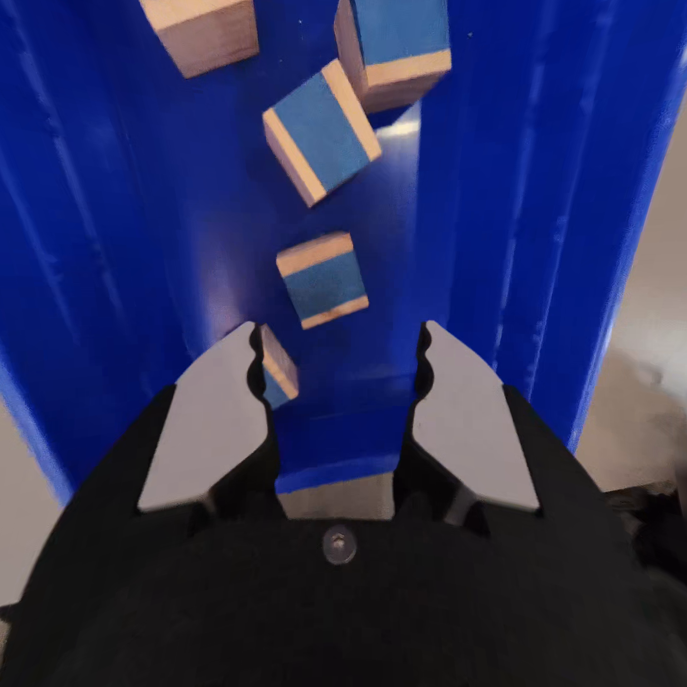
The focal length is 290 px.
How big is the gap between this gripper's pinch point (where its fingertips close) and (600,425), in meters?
0.32

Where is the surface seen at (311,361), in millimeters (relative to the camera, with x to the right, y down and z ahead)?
(-23, 13, 208)

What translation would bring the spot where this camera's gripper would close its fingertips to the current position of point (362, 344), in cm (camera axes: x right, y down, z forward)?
(1.5, 1.0, 6.8)

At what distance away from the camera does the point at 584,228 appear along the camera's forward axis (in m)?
0.12

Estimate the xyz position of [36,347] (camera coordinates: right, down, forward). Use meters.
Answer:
(-0.095, 0.001, 0.089)

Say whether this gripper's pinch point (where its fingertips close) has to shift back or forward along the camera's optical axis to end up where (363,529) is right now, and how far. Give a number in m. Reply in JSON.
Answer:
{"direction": "back", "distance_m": 0.092}

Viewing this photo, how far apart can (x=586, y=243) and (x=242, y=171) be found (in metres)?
0.17

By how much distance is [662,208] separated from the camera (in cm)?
21.8

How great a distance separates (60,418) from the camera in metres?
0.10

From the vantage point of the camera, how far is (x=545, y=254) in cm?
13.3

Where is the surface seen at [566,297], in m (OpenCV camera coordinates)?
(0.099, -0.020, 0.128)

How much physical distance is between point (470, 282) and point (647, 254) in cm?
17.0

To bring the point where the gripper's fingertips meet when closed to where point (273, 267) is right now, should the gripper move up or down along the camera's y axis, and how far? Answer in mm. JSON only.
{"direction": "up", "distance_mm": 38}

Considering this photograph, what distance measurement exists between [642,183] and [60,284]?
20.0 cm

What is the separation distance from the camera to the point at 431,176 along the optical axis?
17.8 centimetres

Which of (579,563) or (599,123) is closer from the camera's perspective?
(579,563)

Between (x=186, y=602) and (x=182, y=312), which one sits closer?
(x=186, y=602)

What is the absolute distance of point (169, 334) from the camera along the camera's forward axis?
167 millimetres

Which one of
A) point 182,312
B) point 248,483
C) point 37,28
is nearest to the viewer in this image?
point 248,483

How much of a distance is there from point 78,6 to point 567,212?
8.73 inches

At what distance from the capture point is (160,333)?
0.16m

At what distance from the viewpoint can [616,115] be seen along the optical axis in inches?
3.99

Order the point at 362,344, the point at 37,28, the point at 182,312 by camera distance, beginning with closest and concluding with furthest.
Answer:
the point at 37,28, the point at 182,312, the point at 362,344

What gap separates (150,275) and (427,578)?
0.570 feet

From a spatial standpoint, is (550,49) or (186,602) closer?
(186,602)

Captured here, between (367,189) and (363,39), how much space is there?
6.5 centimetres

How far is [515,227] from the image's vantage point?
0.15m
